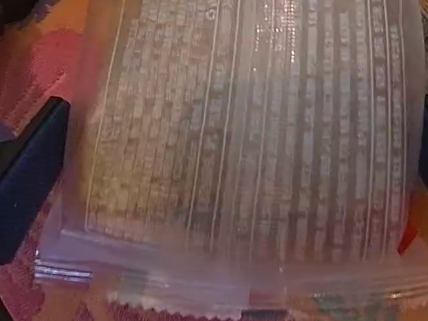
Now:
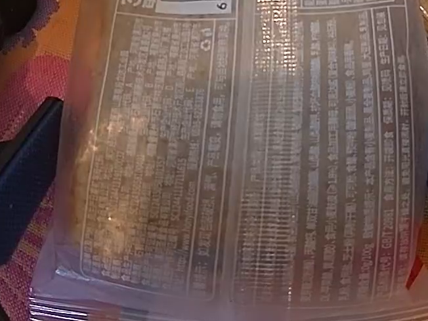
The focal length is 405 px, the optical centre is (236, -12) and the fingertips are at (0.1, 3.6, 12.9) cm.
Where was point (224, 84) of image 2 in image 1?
[226, 50]
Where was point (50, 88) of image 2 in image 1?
[63, 63]
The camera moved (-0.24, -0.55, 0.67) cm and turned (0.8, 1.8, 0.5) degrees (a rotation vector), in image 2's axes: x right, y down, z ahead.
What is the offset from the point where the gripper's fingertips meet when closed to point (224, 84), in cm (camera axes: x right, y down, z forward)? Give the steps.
Same point in image 1: (226, 50)
Lens distortion: small
Without the rotation = (226, 50) rotated by (-0.8, -1.8, -0.5) degrees = (214, 56)
Shift in y = 56 - 84 = -28 px
Pixels from centre = 56 - (-12) = 68 px
Depth = (focal length · move down - pixels from centre · move ahead) / shift = (405 · (-0.55) - 68 · 0.67) / (-28) = (-222.75 - 45.56) / (-28) = -268.31 / (-28) = 9.6 cm
Right of the camera = (x - centre x) · depth / focal length = (224 - 236) · 9.6 / 405 = -0.3 cm
Down from the camera = (y - centre y) · depth / focal length = (84 - (-12)) · 9.6 / 405 = 2.3 cm
Offset = (right, down, depth) - fingertips = (-0.3, 2.3, 9.6) - (0.1, 3.6, 12.9) = (-0.4, -1.3, -3.3) cm
Between the fingers? no
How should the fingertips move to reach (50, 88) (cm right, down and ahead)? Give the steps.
Same point in image 1: (63, 63)
Lens distortion: too large to triangulate
Depth by eye ≈ 11.6 cm
Right of the camera ≈ -5.9 cm
Down from the camera ≈ 3.2 cm
Offset = (right, down, depth) - fingertips = (-5.9, 3.2, 11.6) - (0.1, 3.6, 12.9) = (-6.0, -0.4, -1.3) cm
Between the fingers? no
